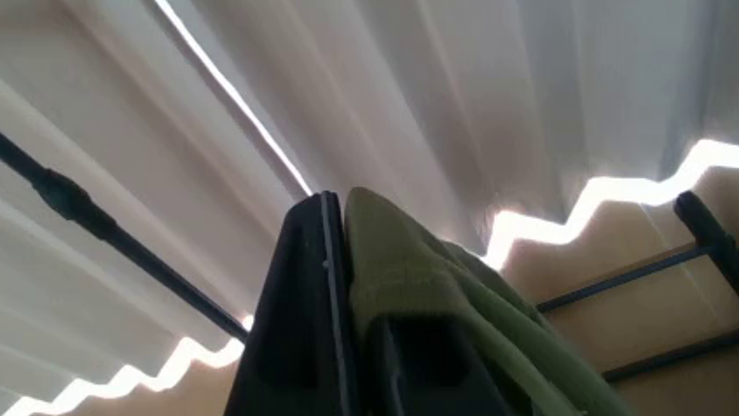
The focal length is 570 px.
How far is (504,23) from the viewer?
83.1 centimetres

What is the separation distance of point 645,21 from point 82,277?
106.3 cm

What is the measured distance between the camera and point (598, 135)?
1115mm

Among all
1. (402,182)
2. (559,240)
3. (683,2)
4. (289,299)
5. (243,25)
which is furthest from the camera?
(559,240)

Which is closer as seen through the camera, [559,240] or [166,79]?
[166,79]

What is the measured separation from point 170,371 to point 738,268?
1.233m

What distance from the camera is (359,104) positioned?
35.35 inches

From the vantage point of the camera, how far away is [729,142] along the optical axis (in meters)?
1.195

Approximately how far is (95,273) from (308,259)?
3.672 ft

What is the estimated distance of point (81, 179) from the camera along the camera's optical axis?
0.842m

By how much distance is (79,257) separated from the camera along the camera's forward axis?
3.338 ft

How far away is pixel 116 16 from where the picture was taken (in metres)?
0.684

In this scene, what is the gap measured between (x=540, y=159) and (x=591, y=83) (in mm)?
152

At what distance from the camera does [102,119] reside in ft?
2.590

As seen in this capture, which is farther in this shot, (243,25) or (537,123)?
(537,123)

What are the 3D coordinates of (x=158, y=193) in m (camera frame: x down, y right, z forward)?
(-0.026, -0.349, 0.911)

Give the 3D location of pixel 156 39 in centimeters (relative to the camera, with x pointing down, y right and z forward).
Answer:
(-21.4, -27.0, 70.8)

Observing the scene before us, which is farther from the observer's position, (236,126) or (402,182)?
(402,182)

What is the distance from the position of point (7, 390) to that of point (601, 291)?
4.713ft

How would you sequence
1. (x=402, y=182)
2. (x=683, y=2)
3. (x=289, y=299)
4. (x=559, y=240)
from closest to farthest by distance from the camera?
(x=289, y=299) → (x=683, y=2) → (x=402, y=182) → (x=559, y=240)

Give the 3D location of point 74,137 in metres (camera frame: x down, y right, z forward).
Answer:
(-0.101, -0.415, 0.766)

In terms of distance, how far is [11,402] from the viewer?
1.430 metres

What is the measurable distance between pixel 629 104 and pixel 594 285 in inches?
13.74
